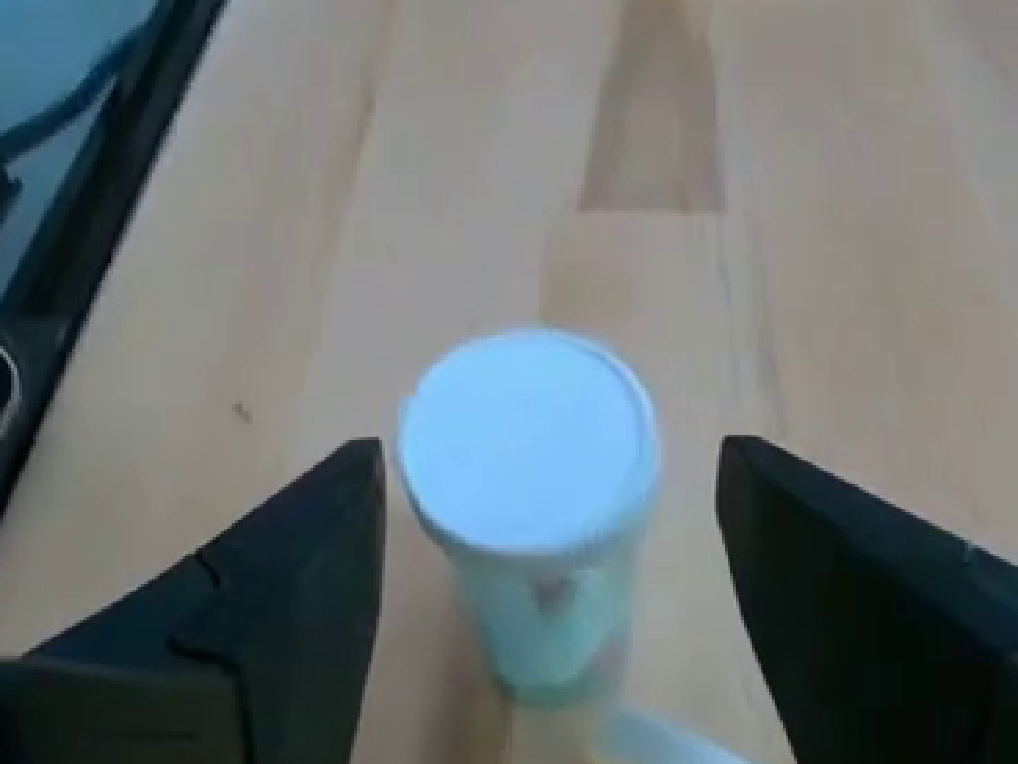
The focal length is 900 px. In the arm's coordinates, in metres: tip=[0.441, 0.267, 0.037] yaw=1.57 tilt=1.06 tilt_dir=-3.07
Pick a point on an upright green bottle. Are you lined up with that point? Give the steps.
Upright green bottle: at (529, 499)
Spot straight below the gripper: (569, 471)
Error right in the image: about -0.004 m
Error up in the image: about -0.013 m
Image right, in the arm's axes = (cos(yaw), sin(yaw)) = (cos(1.57), sin(1.57)) = (0.001, 1.000)
Image up, in the arm's axes = (-sin(yaw), cos(yaw)) = (-1.000, 0.001)
Move = error right * image right + error up * image up = -0.004 * (0.001, 1.000) + (-0.013) * (-1.000, 0.001) = (0.013, -0.004) m
Target = tip + move = (0.441, 0.267) + (0.013, -0.004) = (0.454, 0.263) m
Length of the move = sqrt(0.013^2 + (-0.004)^2) = 0.014 m
Lined up (within 0.02 m)? 0.014 < 0.02, so yes
